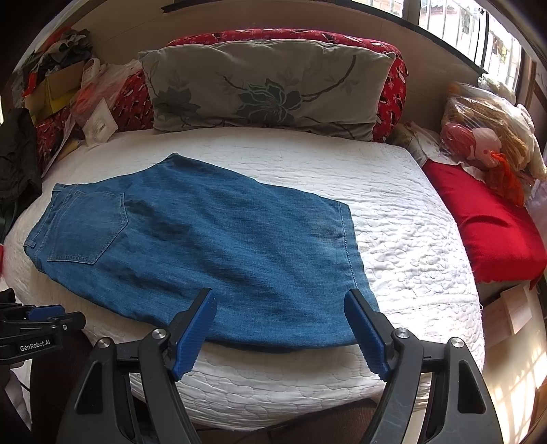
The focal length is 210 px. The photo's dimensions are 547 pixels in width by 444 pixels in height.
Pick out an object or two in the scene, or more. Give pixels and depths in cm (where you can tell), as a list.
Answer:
- grey floral pillow (267, 85): 40.8 cm
- red cushion (485, 219)
- doll (479, 143)

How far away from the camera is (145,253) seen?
22.0 cm

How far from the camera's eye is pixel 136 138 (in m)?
0.470

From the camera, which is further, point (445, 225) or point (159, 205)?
point (445, 225)

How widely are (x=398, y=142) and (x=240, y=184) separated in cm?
74.4

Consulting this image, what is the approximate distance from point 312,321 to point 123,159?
52.8 cm

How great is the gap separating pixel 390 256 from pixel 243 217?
0.680 ft

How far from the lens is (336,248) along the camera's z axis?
251 mm

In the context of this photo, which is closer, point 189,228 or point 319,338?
point 319,338

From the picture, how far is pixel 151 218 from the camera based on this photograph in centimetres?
24.2

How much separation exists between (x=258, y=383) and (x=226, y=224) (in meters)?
0.188

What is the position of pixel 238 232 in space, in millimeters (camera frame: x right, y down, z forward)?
(-49, -2, 252)

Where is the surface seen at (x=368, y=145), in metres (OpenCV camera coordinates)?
(0.236, -0.237, 0.487)

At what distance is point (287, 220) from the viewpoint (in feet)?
0.885

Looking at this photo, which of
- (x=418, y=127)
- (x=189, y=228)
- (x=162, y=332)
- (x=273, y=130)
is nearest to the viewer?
(x=162, y=332)

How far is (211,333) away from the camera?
177mm

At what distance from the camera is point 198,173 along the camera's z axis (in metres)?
0.303

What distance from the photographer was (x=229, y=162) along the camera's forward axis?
369mm
